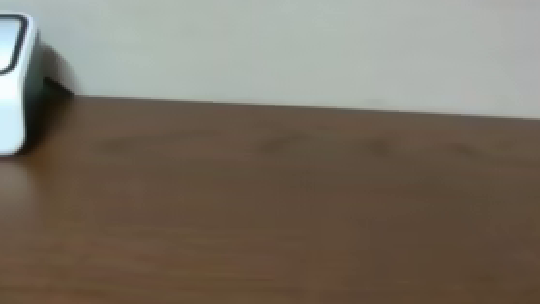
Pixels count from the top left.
[request] Report the depth value at pixel 531,51. (in metres) Use a full sentence.
[reply] The distance between the lens and pixel 531,51 is 0.590 meters.
[request] Report the depth value at pixel 153,289. (in metres) Use a full sentence.
[reply] The distance between the lens and pixel 153,289 is 0.360 meters.
[request] Report the depth value at pixel 122,16. (in metres) Use a full sentence.
[reply] The distance between the lens and pixel 122,16 is 0.575 meters.
[request] Report the depth value at pixel 275,117. (in metres) Use a full sentence.
[reply] The distance between the lens and pixel 275,117 is 0.585 meters.
[request] Report the depth value at pixel 320,130. (in metres) Use a full sentence.
[reply] The distance between the lens and pixel 320,130 is 0.564 meters.
